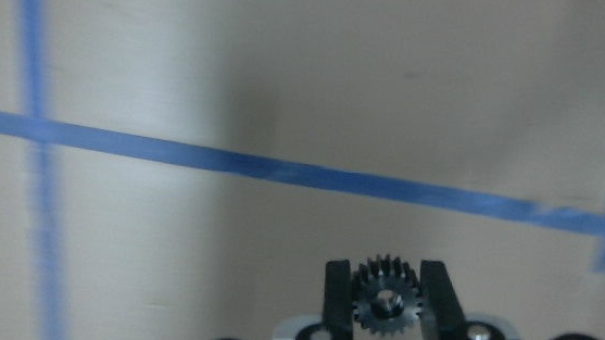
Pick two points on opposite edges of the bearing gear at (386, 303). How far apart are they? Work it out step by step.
Actual size ~ 2.2 cm
Edge pixels: (382, 258), (390, 333)
Size in the image = sqrt((390 - 382)**2 + (333 - 258)**2) = 75 px
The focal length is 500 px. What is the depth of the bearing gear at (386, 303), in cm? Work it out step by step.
Distance = focal length * actual size / size in the image = 500 * 2.2 / 75 = 14.7 cm
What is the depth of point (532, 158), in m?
0.230
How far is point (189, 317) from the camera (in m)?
0.271
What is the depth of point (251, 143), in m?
0.239
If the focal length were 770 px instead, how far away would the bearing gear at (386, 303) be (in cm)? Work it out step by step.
Distance = focal length * actual size / size in the image = 770 * 2.2 / 75 = 22.6 cm
